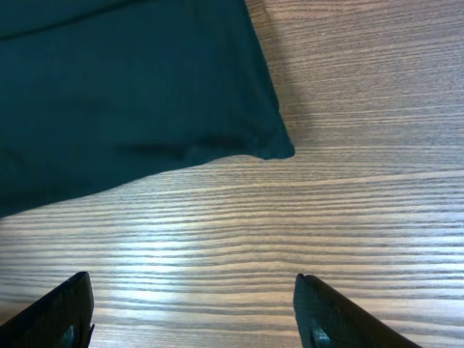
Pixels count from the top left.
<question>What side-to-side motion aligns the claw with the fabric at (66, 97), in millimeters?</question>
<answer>Roughly 124 mm left.</answer>
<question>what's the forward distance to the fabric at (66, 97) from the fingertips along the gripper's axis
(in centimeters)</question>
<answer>Around 21.6 cm forward.</answer>
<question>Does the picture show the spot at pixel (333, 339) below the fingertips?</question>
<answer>Yes.</answer>
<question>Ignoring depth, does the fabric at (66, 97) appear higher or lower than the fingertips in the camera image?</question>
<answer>The fabric at (66, 97) is higher in the camera image.</answer>
